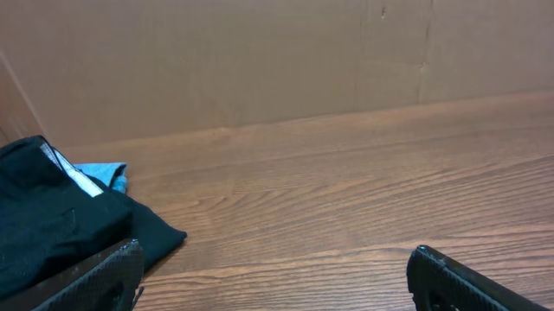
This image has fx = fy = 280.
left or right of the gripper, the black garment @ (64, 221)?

That's left.

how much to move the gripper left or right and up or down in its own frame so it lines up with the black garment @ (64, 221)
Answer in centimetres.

You'd move 20.8 centimetres left and 10.5 centimetres down.

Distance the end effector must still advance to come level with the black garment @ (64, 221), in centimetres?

14.5 centimetres in the pointing direction.

